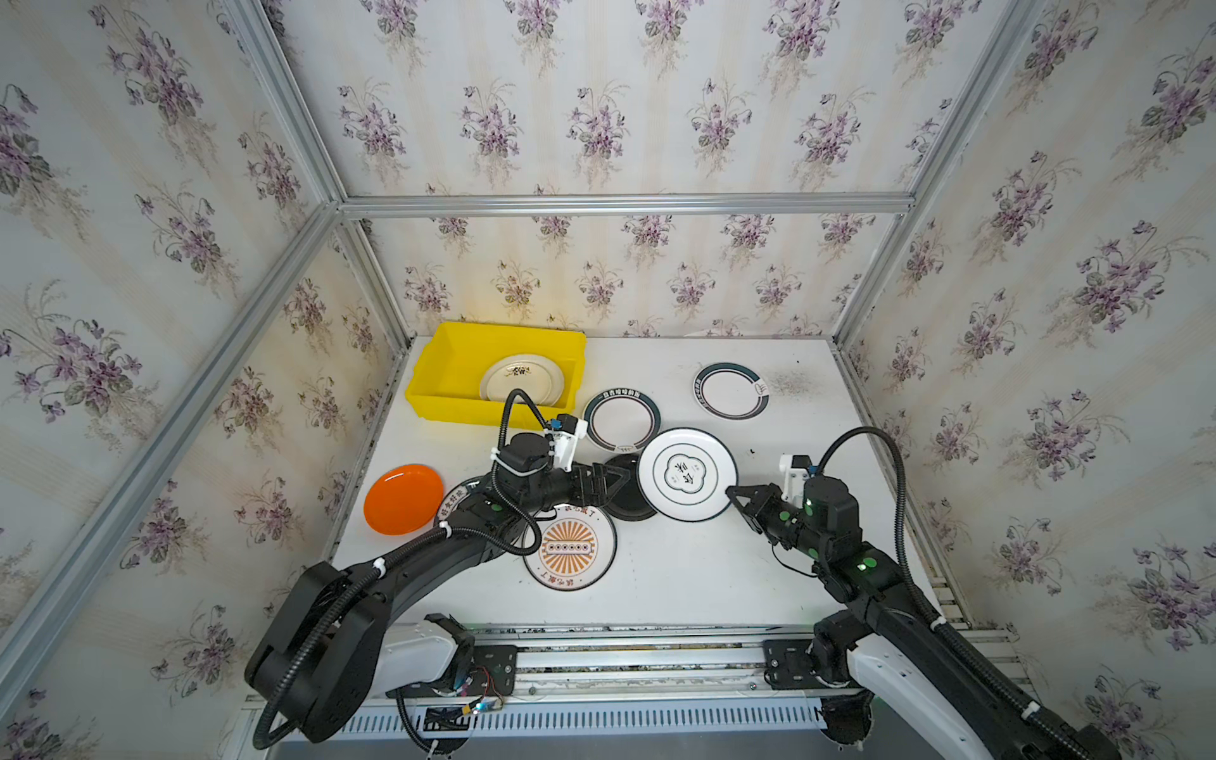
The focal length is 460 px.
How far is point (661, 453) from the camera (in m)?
0.856
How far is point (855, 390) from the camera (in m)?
1.188
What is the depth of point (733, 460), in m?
0.838
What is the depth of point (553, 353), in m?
1.160
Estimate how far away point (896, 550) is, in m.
0.571
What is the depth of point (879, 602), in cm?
55.6
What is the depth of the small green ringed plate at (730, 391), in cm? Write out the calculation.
Edges: (692, 391), (769, 391)
Real size ~ 18.7 cm
Size in pixels = 769 - 692 = 77 px
Depth = focal length * real size / size in pixels = 460 * 18.7 / 77 = 111.7 cm
